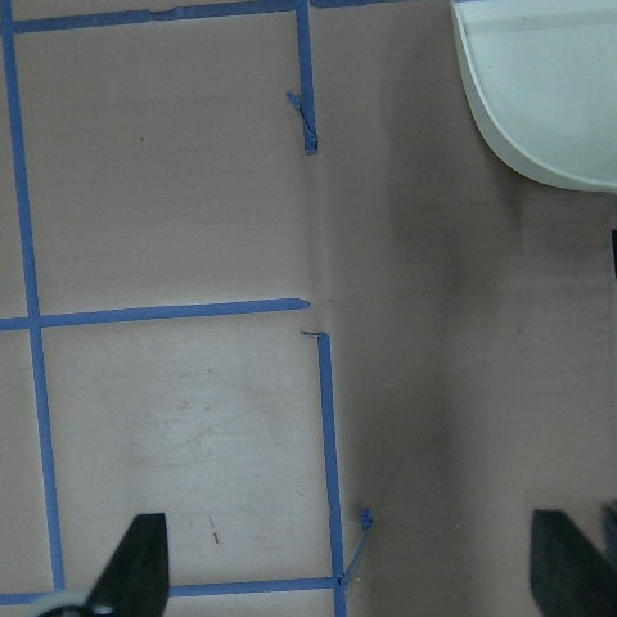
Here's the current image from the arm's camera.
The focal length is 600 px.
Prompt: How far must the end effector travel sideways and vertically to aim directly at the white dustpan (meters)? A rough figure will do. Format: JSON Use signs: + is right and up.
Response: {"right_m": 0.21, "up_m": 0.19}

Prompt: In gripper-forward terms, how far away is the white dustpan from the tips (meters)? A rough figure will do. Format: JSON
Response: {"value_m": 0.34}

